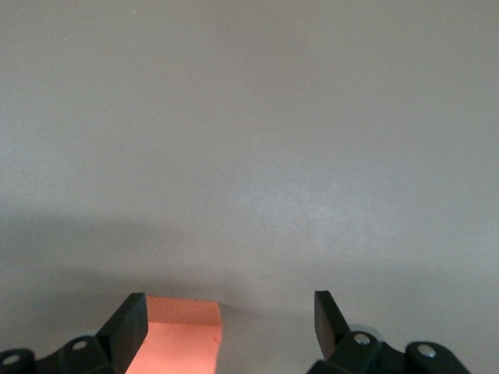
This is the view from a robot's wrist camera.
[request] Work out how far the gripper fingertips are from the orange block. Measure in centimetres.
[reply] 5.8
